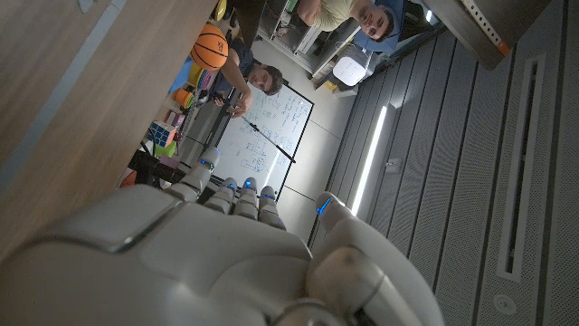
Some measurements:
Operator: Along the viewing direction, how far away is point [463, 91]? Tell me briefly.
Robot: The depth is 5.1 feet.
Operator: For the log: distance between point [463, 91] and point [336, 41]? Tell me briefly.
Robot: My estimate is 4.0 feet.
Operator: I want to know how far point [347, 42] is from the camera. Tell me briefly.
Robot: It's about 6.4 feet away.
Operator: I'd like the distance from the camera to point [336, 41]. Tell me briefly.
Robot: 6.8 feet.
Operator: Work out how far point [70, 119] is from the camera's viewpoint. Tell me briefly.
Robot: About 0.8 feet from the camera.
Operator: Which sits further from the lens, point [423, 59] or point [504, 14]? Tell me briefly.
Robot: Probably point [423, 59].
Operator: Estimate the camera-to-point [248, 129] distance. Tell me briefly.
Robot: The depth is 6.8 feet.
